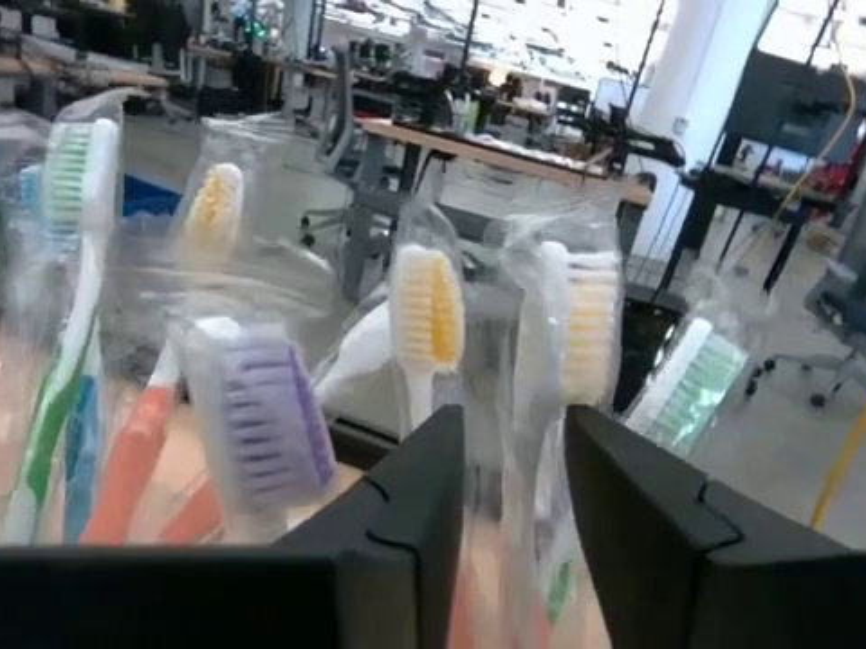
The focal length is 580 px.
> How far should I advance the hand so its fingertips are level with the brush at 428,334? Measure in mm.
roughly 26 mm
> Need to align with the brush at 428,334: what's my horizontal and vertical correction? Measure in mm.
17 mm left, 8 mm up
